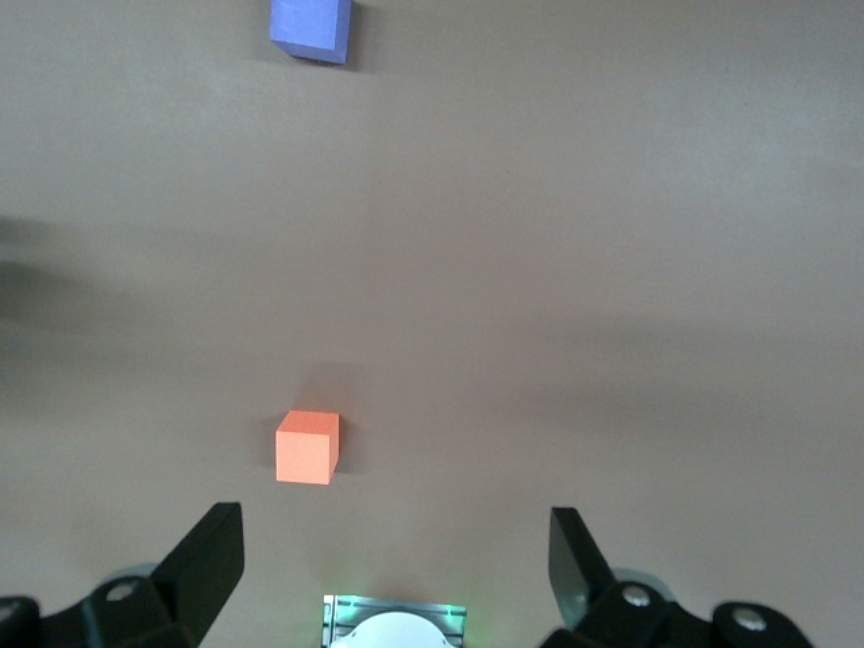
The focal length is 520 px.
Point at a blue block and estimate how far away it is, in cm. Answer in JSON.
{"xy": [311, 27], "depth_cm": 47.3}
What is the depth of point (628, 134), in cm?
55.3
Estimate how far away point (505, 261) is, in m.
0.590
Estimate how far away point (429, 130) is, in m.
0.551
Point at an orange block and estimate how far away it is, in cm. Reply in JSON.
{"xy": [307, 435], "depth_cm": 58.5}
